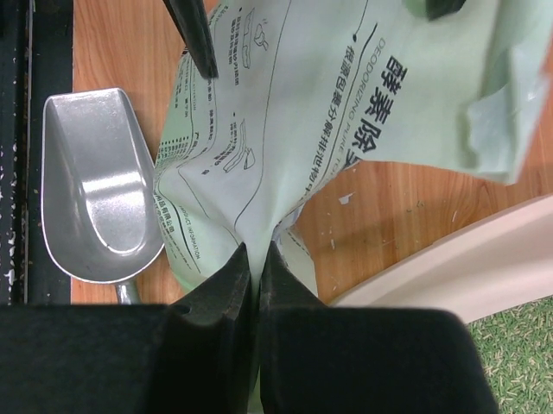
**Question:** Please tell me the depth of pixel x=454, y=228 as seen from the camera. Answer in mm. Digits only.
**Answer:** 322

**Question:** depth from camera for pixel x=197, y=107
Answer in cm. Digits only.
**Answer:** 16

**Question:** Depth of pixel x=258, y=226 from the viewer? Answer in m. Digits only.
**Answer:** 0.11

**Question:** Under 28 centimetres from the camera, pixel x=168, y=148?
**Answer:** Yes.

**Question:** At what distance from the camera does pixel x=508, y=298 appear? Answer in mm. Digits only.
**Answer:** 186

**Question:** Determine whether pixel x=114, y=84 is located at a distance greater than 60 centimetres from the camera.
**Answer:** No.

